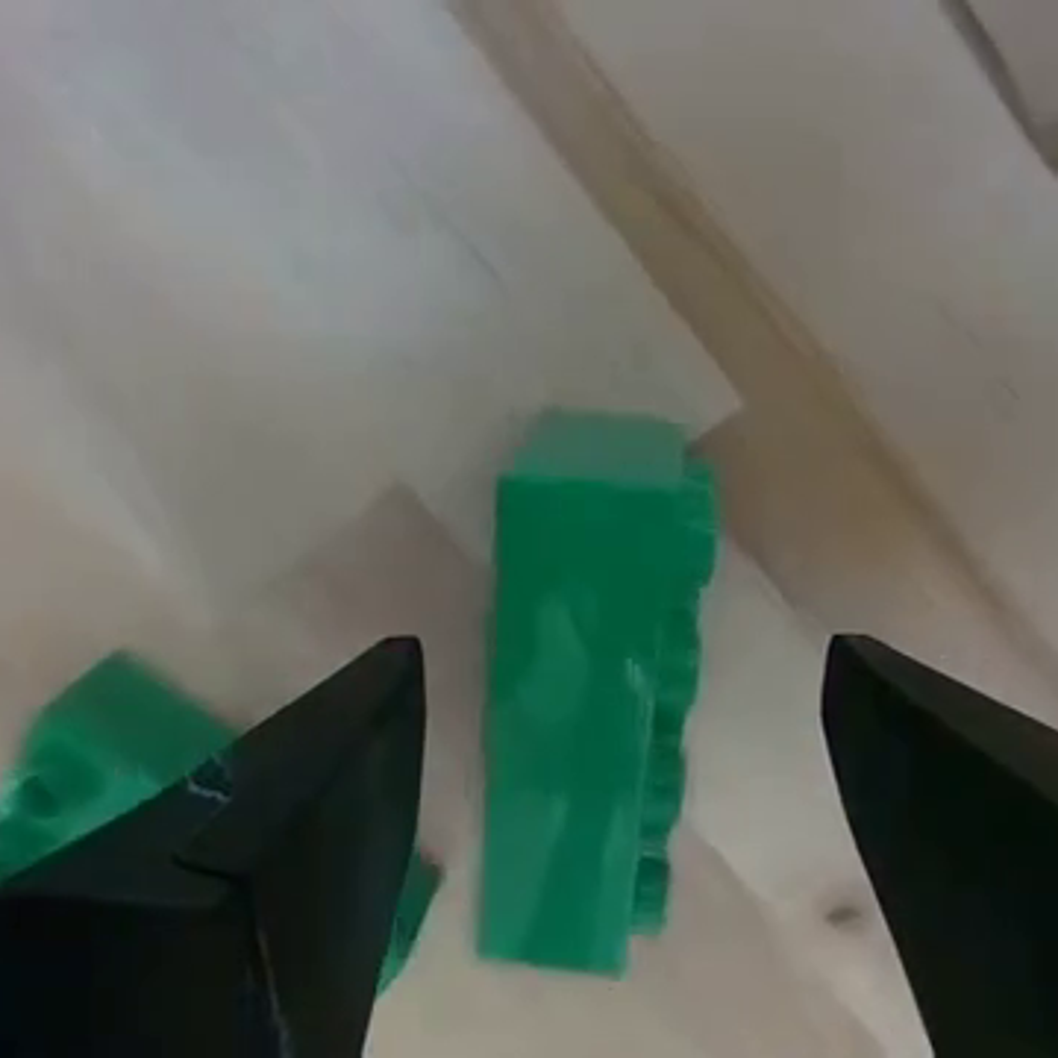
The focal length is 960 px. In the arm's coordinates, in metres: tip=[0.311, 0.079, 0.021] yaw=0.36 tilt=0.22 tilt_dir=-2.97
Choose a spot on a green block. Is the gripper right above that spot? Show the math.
Green block: pixel (592, 706)
Where the gripper would land: (650, 683)
Offset right in the picture: about -0.006 m
Offset up in the picture: about -0.002 m
Picture right, in the arm's axes = (cos(yaw), sin(yaw)) = (cos(0.36), sin(0.36)) = (0.936, 0.352)
Picture up, in the arm's axes = (-sin(yaw), cos(yaw)) = (-0.352, 0.936)
Move = offset right * picture right + offset up * picture up = -0.006 * (0.936, 0.352) + (-0.002) * (-0.352, 0.936) = (-0.005, -0.004) m
Target = tip + move = (0.311, 0.079) + (-0.005, -0.004) = (0.306, 0.075) m
Distance to move = sqrt((-0.005)^2 + (-0.004)^2) = 0.006 m
Lined up (within 0.02 m)? 0.006 < 0.02, so yes
